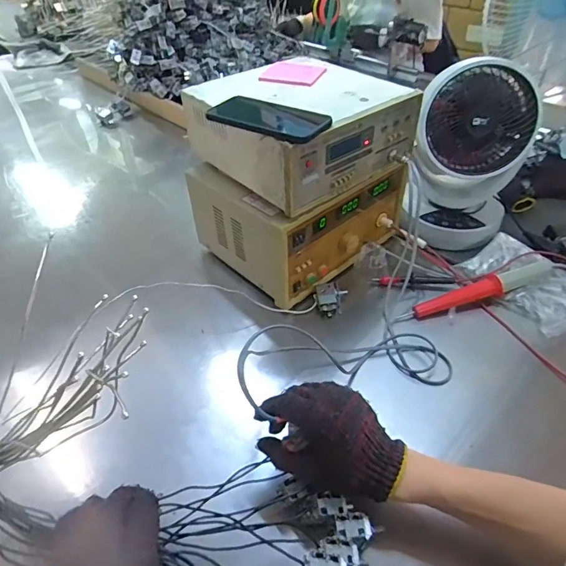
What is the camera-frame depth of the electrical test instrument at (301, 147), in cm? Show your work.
Edges: (196, 154), (422, 92)
Actual span across the line of sight ≈ 37.7 cm
Span in pixels = sqrt((422 - 196)^2 + (154 - 92)^2) = 234 px
Focal length ≈ 430 px
Depth = focal length * actual span / span in pixels = 430 * 37.7 / 234 = 69.3 cm
